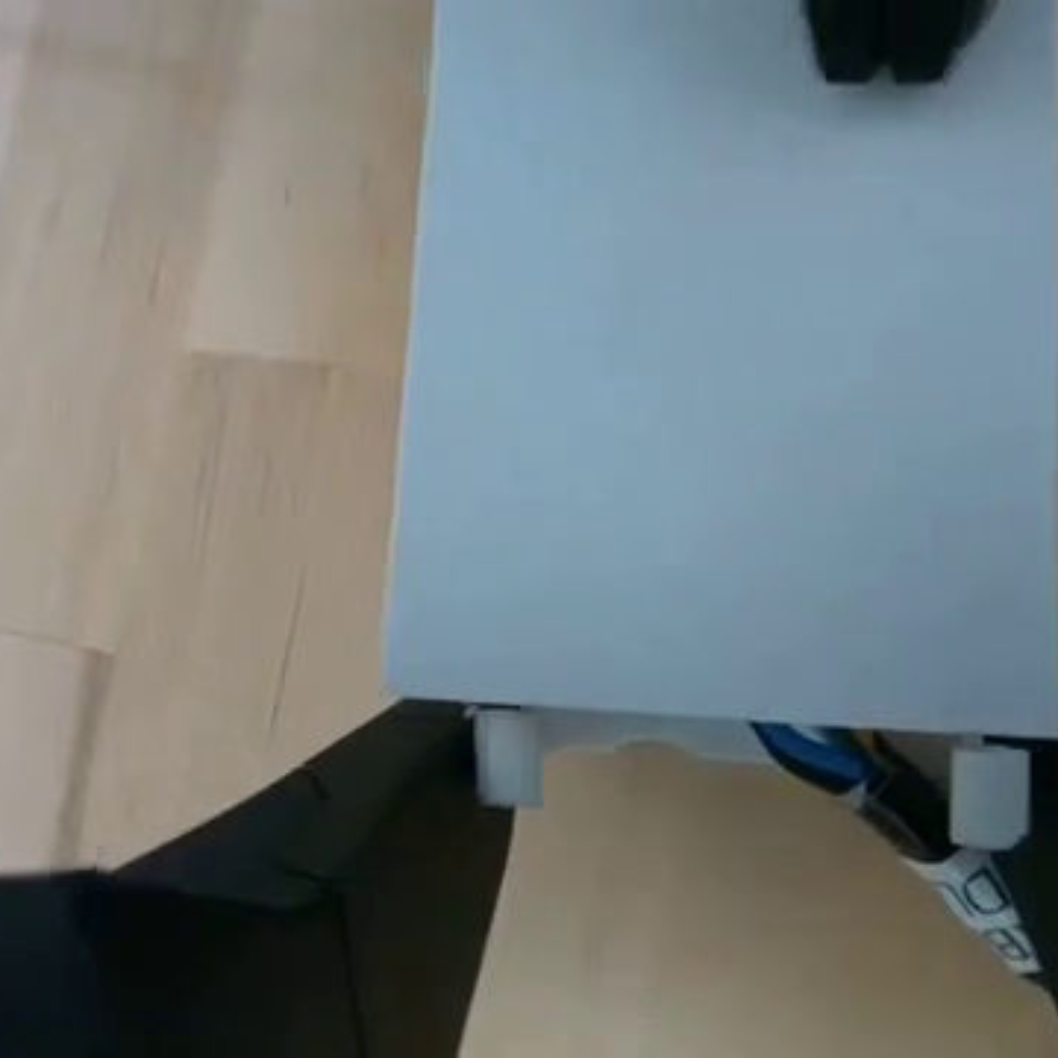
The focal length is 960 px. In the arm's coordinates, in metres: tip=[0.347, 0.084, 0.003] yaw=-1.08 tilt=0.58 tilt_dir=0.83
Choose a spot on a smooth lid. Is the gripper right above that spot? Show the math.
Smooth lid: pixel (733, 351)
Going straight down, the gripper lands at: (757, 703)
Gap right in the picture ≈ 0.003 m
Gap up in the picture ≈ 0.028 m
Picture right, in the arm's axes = (cos(yaw), sin(yaw)) = (cos(-1.08), sin(-1.08)) = (0.471, -0.882)
Picture up, in the arm's axes = (-sin(yaw), cos(yaw)) = (0.882, 0.471)
Move = gap right * picture right + gap up * picture up = 0.003 * (0.471, -0.882) + 0.028 * (0.882, 0.471) = (0.026, 0.011) m
Goal = tip + move = (0.347, 0.084) + (0.026, 0.011) = (0.373, 0.095) m
Length of the move = sqrt(0.026^2 + 0.011^2) = 0.028 m
Lined up (within 0.02 m)? 0.028 >= 0.02, so no
